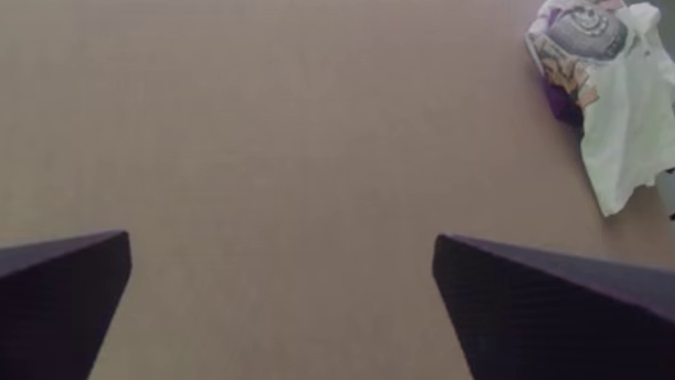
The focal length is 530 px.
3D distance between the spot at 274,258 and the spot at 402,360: 14 centimeters.
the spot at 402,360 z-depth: 43 centimeters.
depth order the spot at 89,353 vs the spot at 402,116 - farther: The spot at 402,116.
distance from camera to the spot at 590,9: 68 centimeters.
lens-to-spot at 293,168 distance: 45 centimeters.
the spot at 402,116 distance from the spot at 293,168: 15 centimeters.
